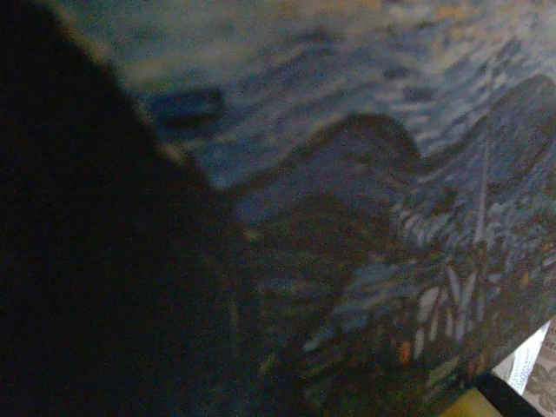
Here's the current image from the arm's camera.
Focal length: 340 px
**Question:** What's the 3D distance point <540, 376> to point <532, 384>?
**Answer:** The real-world distance between point <540, 376> and point <532, 384> is approximately 18 mm.

**Question:** Find the depth of point <540, 376>.
**Answer:** The camera is separated from point <540, 376> by 518 mm.

**Question:** If I'm looking through this camera, how far away is point <532, 384>?
**Answer:** From the look of it, point <532, 384> is 523 mm from the camera.

